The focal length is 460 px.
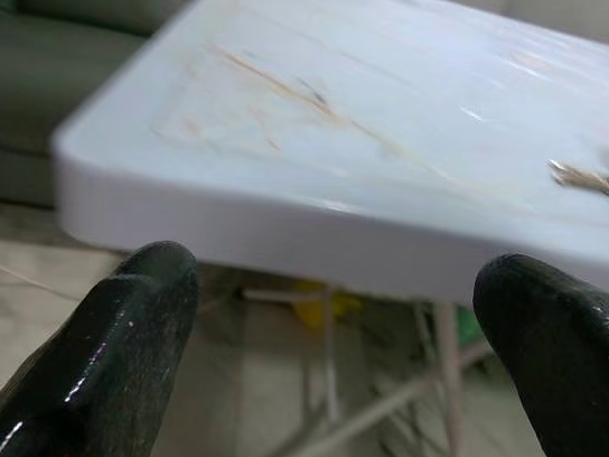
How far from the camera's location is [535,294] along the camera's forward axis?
81 millimetres

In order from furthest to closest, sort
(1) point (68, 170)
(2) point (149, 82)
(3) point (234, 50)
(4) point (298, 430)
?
(4) point (298, 430) → (3) point (234, 50) → (2) point (149, 82) → (1) point (68, 170)

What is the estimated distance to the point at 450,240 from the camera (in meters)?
0.208

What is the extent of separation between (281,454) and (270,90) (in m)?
0.736

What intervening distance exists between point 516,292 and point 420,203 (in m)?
0.135

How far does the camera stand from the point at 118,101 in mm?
230

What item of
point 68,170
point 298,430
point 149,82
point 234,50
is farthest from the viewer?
point 298,430

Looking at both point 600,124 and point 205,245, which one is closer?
point 205,245

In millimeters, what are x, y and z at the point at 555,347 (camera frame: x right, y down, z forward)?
(42, 20, 75)

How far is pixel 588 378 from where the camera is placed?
0.067 metres

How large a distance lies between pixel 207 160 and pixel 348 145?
0.083m

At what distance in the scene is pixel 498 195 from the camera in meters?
0.243

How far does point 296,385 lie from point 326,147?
2.542ft

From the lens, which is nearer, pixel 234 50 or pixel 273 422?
pixel 234 50

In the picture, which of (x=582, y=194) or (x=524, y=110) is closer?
(x=582, y=194)

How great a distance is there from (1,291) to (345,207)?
100.1 cm

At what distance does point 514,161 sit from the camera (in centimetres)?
28.3

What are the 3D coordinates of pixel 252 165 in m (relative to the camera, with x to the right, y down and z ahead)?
(-0.024, -0.030, 0.211)

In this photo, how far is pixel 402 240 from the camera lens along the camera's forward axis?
207mm

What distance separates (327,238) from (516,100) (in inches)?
11.27

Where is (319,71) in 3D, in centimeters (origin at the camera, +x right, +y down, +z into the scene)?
(1.1, -11.7, 33.7)

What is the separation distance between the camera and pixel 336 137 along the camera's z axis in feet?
0.835

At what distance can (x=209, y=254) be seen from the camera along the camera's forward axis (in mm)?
209
